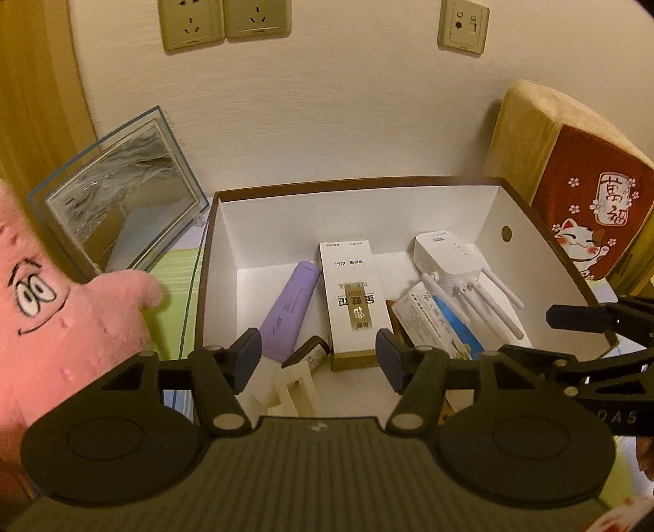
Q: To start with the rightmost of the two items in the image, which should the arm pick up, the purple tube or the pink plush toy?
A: the purple tube
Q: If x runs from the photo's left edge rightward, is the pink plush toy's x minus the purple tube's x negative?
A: yes
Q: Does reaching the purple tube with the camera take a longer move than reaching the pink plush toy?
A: yes
